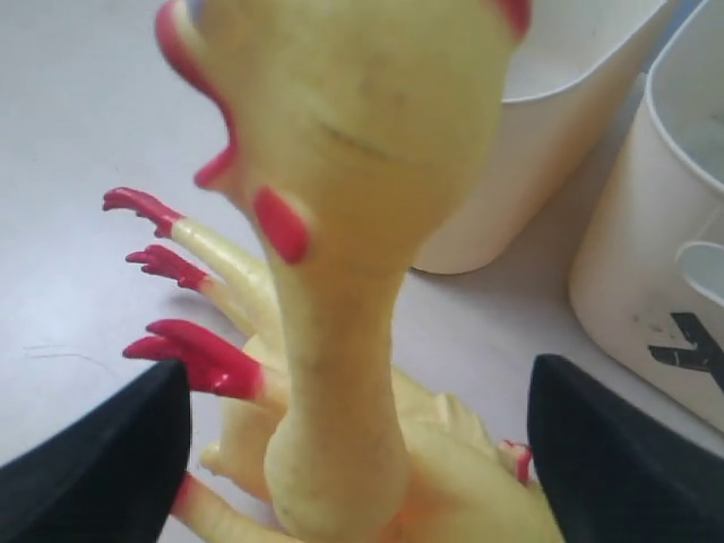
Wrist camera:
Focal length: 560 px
(1) To get the tool pointing straight at the yellow rubber chicken at [360, 106], which way do I go and by how much? In cm, please.
Solution: right 0.0 centimeters, then up 6.3 centimeters
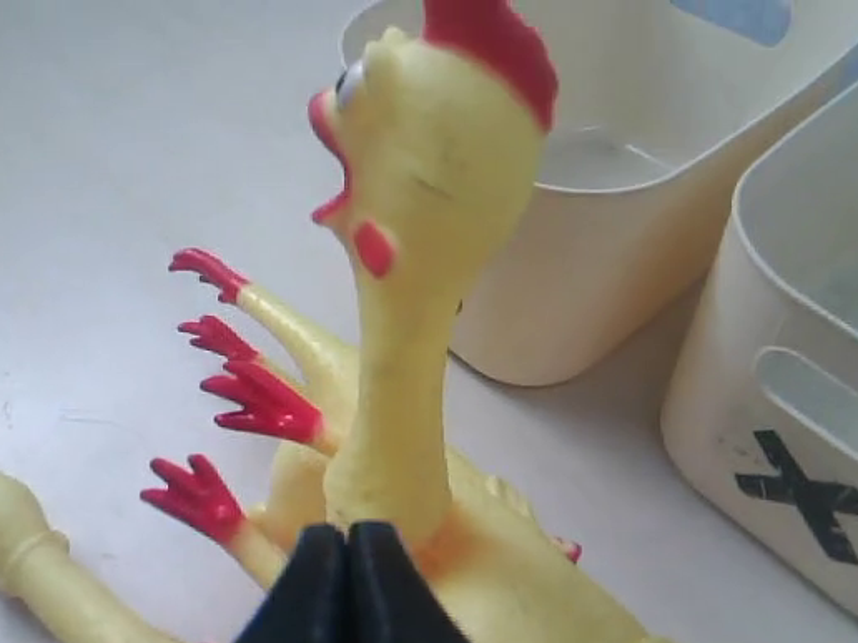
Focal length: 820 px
(2) To get the tool pointing straight at the yellow rubber chicken at [436, 123], which way do I go and by how much? In cm, please.
Solution: right 2.1 centimeters, then up 5.9 centimeters
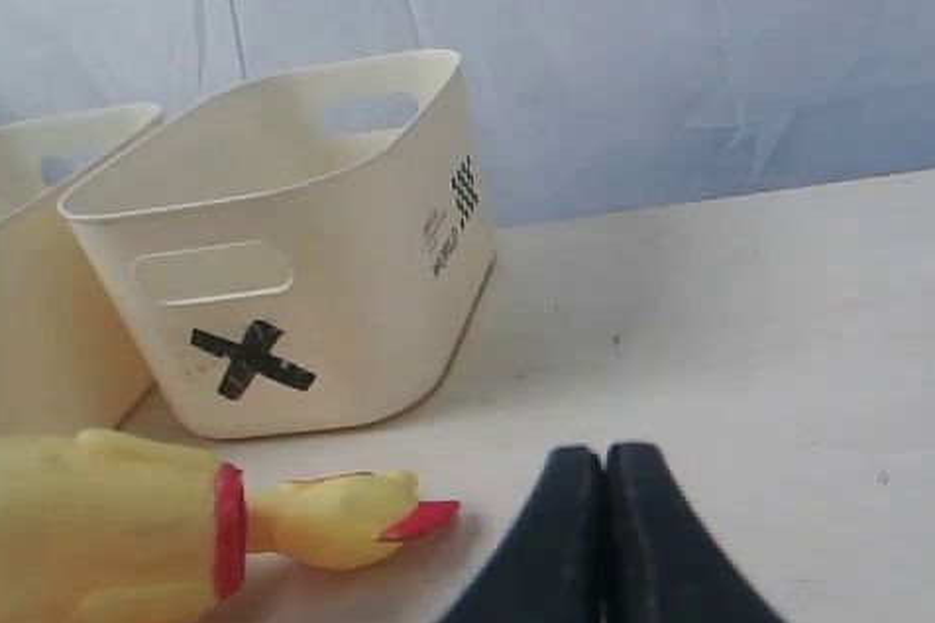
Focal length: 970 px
(3) To get the tool pointing straight at the yellow rubber chicken at [116, 537], which way do I go and by how much? In cm, please.
Solution: left 16.8 centimeters, then down 14.0 centimeters
